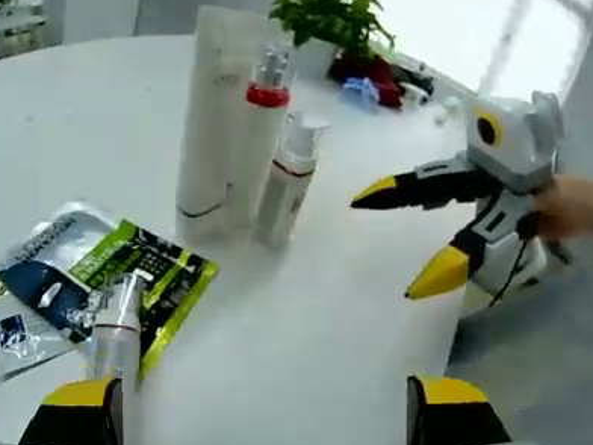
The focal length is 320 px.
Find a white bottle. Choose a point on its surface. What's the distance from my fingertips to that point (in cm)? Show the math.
Where the fingertips would meet: pixel (249, 368), depth ≈ 12.4 cm
White bottle: pixel (292, 167), depth ≈ 23.2 cm
Ahead = object depth - fingertip depth = 23.2 - 12.4 = 10.8 cm
Right of the fingertips ≈ 3.0 cm
Down from the fingertips ≈ -10.8 cm
Straight-line distance = √(ahead² + right² + down²) = √(10.8² + 3.0² + (-10.8)²) = 15.6 cm
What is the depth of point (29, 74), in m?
0.51
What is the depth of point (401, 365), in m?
0.23
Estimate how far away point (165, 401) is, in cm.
17.3
